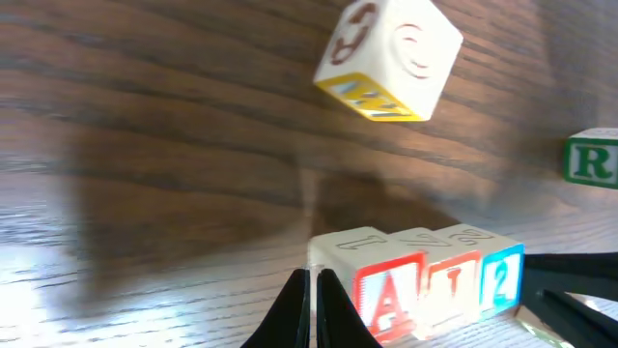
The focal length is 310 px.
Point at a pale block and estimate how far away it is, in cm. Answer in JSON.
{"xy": [377, 266], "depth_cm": 9.5}
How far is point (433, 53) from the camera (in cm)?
9.5
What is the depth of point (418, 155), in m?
0.14
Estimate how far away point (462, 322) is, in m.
0.12
